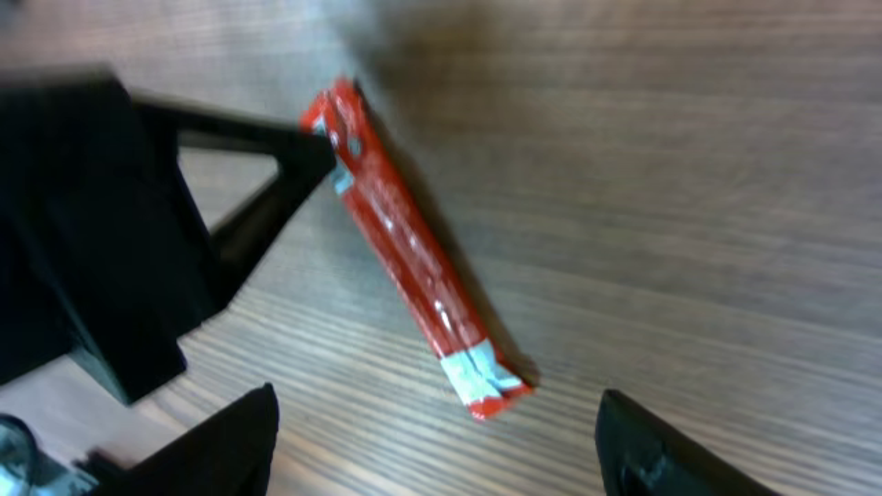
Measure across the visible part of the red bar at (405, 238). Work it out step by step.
Real span ≈ 15.2 cm
Endpoints: (321, 94), (504, 408)
Span in pixels = √((504 - 321)² + (408 - 94)²) = 363 px
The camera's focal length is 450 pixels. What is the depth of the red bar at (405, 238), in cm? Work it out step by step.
Distance from the camera = focal length × real span / span in pixels = 450 × 15.2 / 363 = 18.8 cm
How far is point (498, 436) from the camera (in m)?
0.203
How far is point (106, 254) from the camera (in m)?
0.094
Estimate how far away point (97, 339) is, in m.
0.092
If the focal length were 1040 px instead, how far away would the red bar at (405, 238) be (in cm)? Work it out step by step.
Distance from the camera = focal length × real span / span in pixels = 1040 × 15.2 / 363 = 43.5 cm
